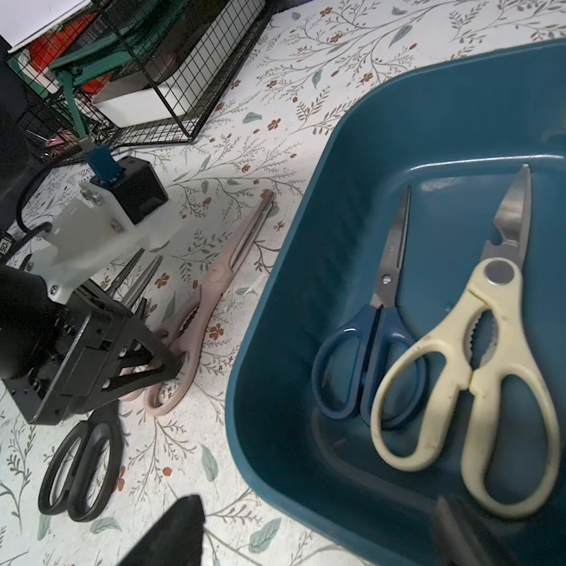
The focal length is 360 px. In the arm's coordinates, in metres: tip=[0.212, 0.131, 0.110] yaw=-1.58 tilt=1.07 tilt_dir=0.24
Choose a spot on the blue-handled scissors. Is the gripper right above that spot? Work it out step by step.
Blue-handled scissors: at (375, 325)
Going straight down, the gripper lands at: (370, 524)
Error right in the image ≈ -0.007 m
Error up in the image ≈ 0.104 m
Image right, in the arm's axes = (cos(yaw), sin(yaw)) = (cos(-1.58), sin(-1.58)) = (-0.009, -1.000)
Image up, in the arm's axes = (-sin(yaw), cos(yaw)) = (1.000, -0.009)
Move = error right * image right + error up * image up = -0.007 * (-0.009, -1.000) + 0.104 * (1.000, -0.009) = (0.104, 0.006) m
Target = tip + move = (0.212, 0.131) + (0.104, 0.006) = (0.316, 0.137) m
Distance to move = sqrt(0.104^2 + 0.006^2) = 0.104 m
Lined up (within 0.02 m)? 0.104 >= 0.02, so no
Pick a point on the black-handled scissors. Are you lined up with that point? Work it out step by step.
Black-handled scissors: at (99, 429)
Going straight down, the gripper lands at: (370, 524)
Error right in the image ≈ -0.233 m
Error up in the image ≈ 0.065 m
Image right, in the arm's axes = (cos(yaw), sin(yaw)) = (cos(-1.58), sin(-1.58)) = (-0.009, -1.000)
Image up, in the arm's axes = (-sin(yaw), cos(yaw)) = (1.000, -0.009)
Move = error right * image right + error up * image up = -0.233 * (-0.009, -1.000) + 0.065 * (1.000, -0.009) = (0.067, 0.232) m
Target = tip + move = (0.212, 0.131) + (0.067, 0.232) = (0.279, 0.363) m
Distance to move = sqrt(0.067^2 + 0.232^2) = 0.241 m
Lined up (within 0.02 m)? 0.241 >= 0.02, so no
